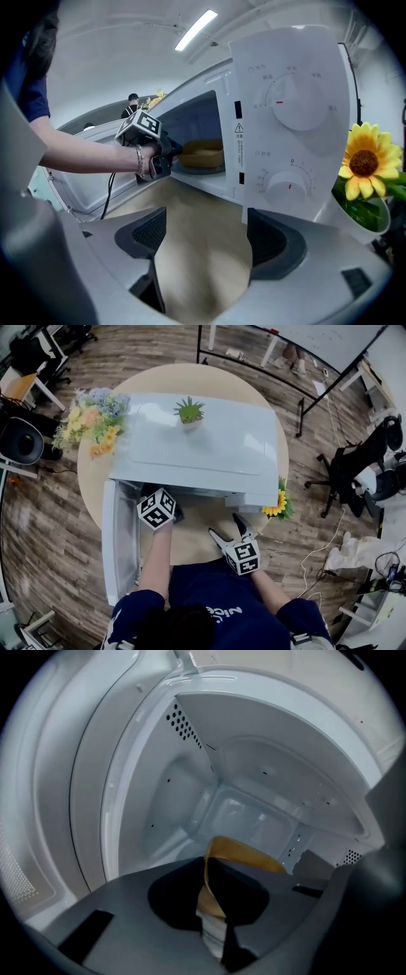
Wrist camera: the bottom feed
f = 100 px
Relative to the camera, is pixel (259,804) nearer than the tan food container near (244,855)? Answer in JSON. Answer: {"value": false}
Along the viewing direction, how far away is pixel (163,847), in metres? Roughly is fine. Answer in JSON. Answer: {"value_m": 0.14}
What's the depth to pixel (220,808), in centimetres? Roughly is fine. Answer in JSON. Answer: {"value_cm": 28}
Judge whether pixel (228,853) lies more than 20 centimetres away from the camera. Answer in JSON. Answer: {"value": false}
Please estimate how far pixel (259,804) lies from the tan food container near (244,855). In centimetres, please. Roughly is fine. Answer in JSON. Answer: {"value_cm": 15}
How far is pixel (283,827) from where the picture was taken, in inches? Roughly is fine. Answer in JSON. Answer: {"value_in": 9}
